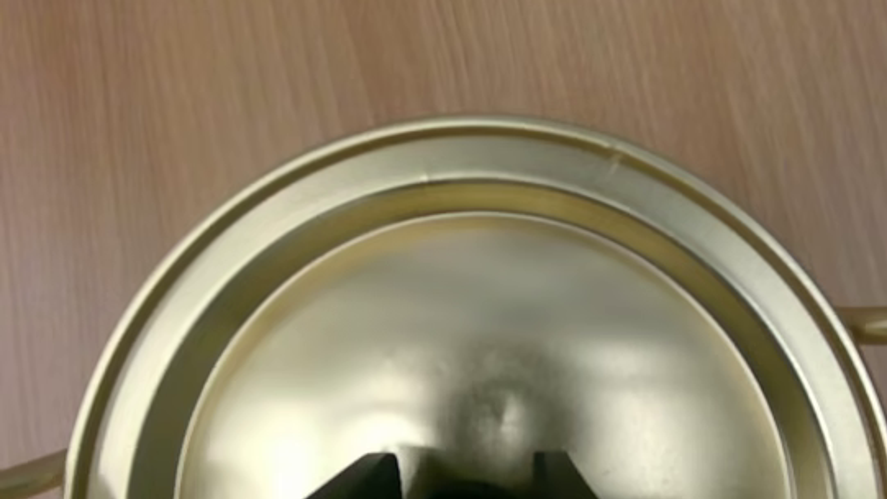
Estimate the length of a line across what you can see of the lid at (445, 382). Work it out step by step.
Actual span ≈ 16.5 cm
Opposite edges: (110, 344), (884, 432)
Span in the image = √((884 - 110)² + (432 - 344)²) = 779 px
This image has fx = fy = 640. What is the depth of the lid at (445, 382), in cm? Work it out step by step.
Depth = focal length · actual span / span in the image = 640 · 16.5 / 779 = 13.6 cm
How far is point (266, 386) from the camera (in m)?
0.150
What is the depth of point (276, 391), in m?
0.150
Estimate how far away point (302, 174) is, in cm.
13.9
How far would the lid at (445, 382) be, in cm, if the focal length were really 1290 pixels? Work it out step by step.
Depth = focal length · actual span / span in the image = 1290 · 16.5 / 779 = 27.3 cm
